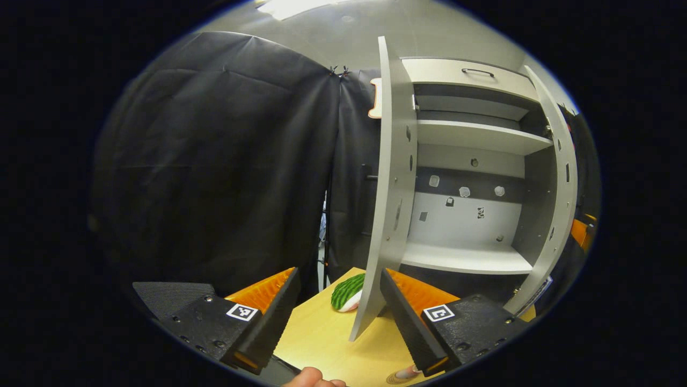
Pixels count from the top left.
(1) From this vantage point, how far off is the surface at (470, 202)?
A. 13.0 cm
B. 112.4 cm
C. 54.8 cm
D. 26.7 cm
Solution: C. 54.8 cm
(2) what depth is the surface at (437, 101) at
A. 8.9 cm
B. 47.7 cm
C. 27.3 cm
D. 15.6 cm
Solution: B. 47.7 cm
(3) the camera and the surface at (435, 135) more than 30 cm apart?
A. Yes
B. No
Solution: A. Yes
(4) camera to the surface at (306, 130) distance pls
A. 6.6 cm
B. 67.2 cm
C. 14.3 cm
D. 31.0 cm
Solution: B. 67.2 cm
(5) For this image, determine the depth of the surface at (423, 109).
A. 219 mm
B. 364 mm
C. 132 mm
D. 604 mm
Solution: D. 604 mm
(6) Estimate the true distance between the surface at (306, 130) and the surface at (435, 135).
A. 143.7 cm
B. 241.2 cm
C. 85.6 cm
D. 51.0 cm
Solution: D. 51.0 cm
